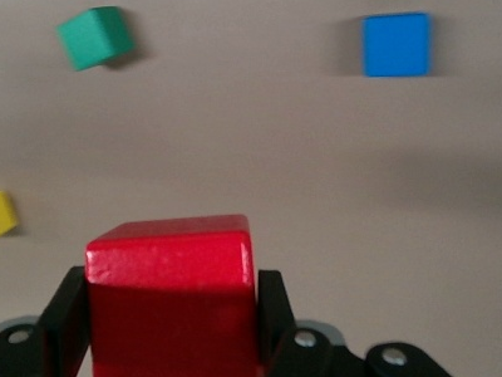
Prompt: Which way would a fan aimed from the blue cube @ (397, 40) at the red block @ (171, 280) push the air, left or right as seen by the camera?
Response: Left.

Prompt: After a 90-degree counterclockwise rotation of the image, is the red block @ (171, 280) positioned above or below the blue cube @ (397, 40)?
Response: Below.

